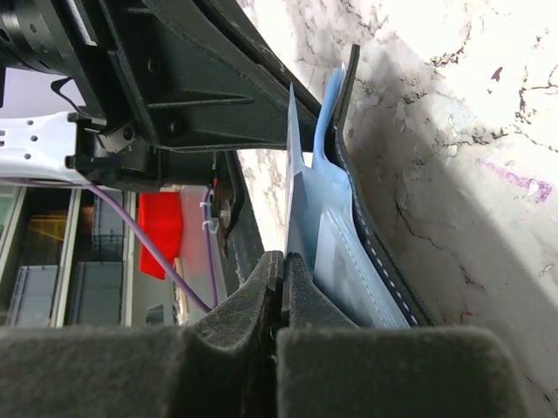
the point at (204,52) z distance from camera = 6 inches.
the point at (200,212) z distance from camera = 23 inches.
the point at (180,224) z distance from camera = 30 inches.
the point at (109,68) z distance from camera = 7 inches.
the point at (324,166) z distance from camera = 5 inches.
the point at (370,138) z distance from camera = 7 inches.
